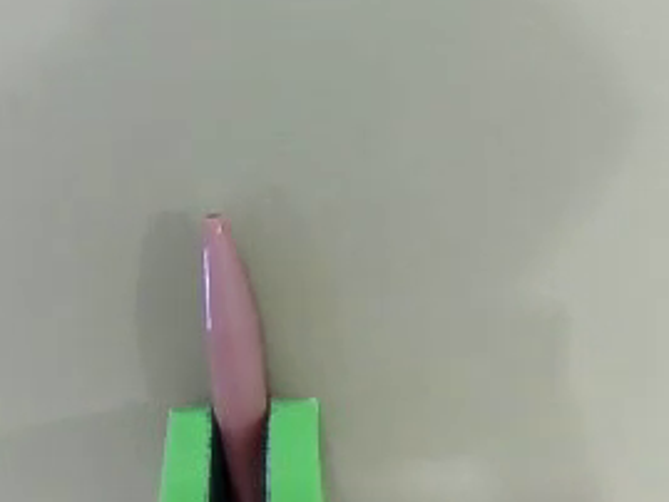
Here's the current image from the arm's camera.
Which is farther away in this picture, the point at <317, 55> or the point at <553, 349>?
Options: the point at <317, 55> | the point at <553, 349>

the point at <553, 349>

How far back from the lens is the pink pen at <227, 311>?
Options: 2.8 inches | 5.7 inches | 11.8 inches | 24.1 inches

5.7 inches

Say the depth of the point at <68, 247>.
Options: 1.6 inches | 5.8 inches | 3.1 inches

5.8 inches

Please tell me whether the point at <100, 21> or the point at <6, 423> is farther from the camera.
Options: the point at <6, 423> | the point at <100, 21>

the point at <6, 423>

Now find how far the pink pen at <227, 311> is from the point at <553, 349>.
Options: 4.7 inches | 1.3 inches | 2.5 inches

2.5 inches

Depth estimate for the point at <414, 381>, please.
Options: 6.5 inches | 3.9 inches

6.5 inches

